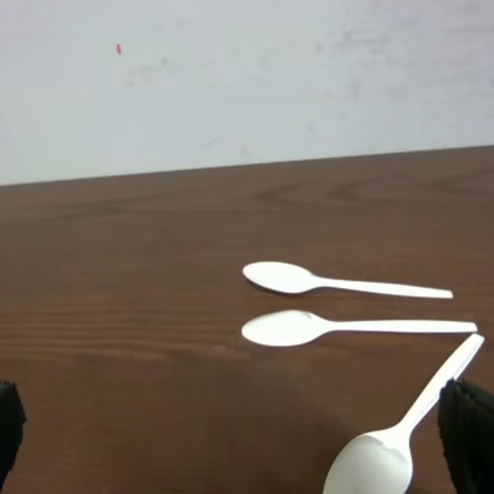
Question: How far is the utensil at (x=373, y=467) laterally from where the fingertips are, in cm? No need to be exact. Answer in a sentence.
Answer: My estimate is 8 centimetres right.

Question: How far should I advance the hand so its fingertips are level with the utensil at (x=373, y=467), in cm? No need to be exact. Tell me briefly.
Answer: Approx. 9 centimetres.

Question: Could you work out how far sideways the hand must move to line up with the white spoon at (x=279, y=276), in cm? No need to be exact. Tell me briefly.
Answer: Roughly 5 centimetres right for the white spoon at (x=279, y=276).

Question: Which one, up or down in the camera frame, makes the tool point straight at the utensil at (x=373, y=467)? Answer in a sentence.
Answer: It's down.

